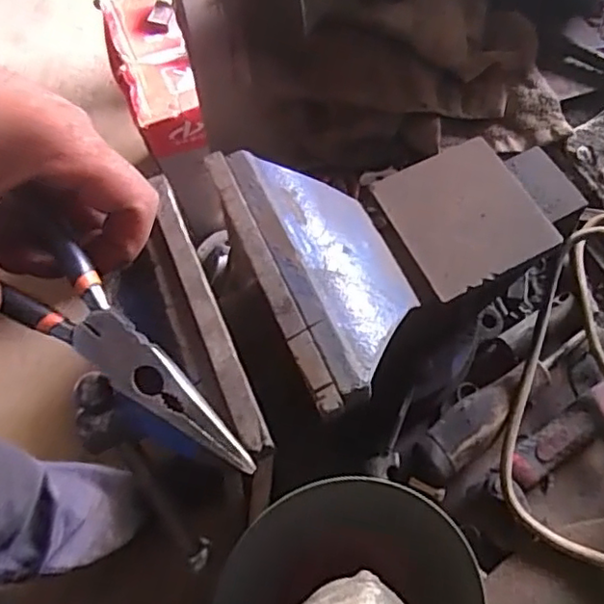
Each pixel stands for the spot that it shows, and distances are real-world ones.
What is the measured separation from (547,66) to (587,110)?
0.193 feet

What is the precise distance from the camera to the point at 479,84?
0.478 m

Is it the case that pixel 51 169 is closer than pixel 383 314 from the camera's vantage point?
Yes

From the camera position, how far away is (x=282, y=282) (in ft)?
0.928

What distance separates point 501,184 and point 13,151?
25.8 cm

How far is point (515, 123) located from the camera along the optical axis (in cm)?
48.3

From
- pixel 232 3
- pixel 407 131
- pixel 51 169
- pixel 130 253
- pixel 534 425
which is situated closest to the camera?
pixel 51 169

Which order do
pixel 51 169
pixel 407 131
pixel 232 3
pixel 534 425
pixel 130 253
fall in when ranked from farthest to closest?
pixel 232 3, pixel 407 131, pixel 534 425, pixel 130 253, pixel 51 169

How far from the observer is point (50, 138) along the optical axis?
0.827ft

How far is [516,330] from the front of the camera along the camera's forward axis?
1.372 ft

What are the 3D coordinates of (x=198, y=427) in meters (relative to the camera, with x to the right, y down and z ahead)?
(-0.039, 0.046, 0.256)

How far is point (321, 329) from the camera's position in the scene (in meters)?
0.273

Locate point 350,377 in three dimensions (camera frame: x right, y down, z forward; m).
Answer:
(0.023, 0.030, 0.265)

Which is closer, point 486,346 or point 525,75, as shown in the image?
point 486,346

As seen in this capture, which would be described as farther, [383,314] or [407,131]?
[407,131]

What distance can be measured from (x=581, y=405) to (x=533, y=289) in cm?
8.8

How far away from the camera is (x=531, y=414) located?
413 millimetres

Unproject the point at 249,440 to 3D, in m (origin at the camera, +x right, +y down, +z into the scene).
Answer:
(-0.019, 0.053, 0.259)

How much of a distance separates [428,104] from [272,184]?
0.213 metres

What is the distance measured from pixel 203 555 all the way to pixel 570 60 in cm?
51.6

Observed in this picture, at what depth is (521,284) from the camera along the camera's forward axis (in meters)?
0.438

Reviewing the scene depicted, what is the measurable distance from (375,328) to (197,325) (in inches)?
3.19

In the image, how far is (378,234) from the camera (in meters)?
0.339
